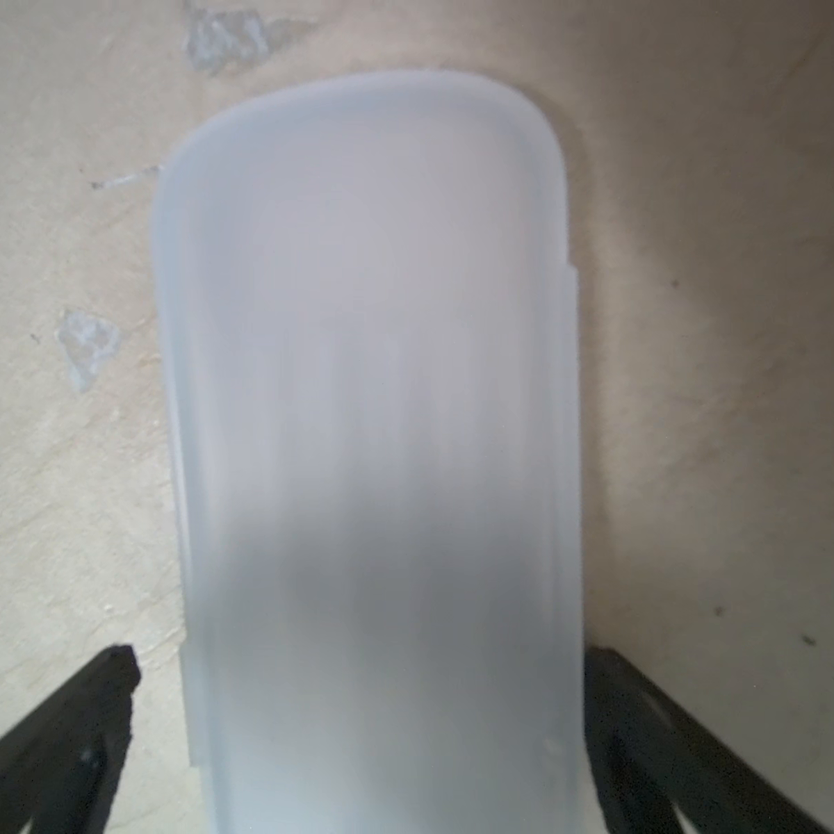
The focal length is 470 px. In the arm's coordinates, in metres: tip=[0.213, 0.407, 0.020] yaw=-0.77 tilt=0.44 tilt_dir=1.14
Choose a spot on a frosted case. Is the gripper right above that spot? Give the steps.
Frosted case: pixel (369, 361)
Spot straight below the gripper: (366, 650)
Error right in the image ~ 0.001 m
Error up in the image ~ 0.061 m
Image right, in the arm's axes = (cos(yaw), sin(yaw)) = (cos(-0.77), sin(-0.77)) = (0.718, -0.696)
Image up, in the arm's axes = (-sin(yaw), cos(yaw)) = (0.696, 0.718)
Move = error right * image right + error up * image up = 0.001 * (0.718, -0.696) + 0.061 * (0.696, 0.718) = (0.043, 0.043) m
Goal = tip + move = (0.213, 0.407) + (0.043, 0.043) = (0.256, 0.450) m
Distance to move = sqrt(0.043**2 + 0.043**2) = 0.061 m
Lined up (within 0.02 m)? 0.061 >= 0.02, so no
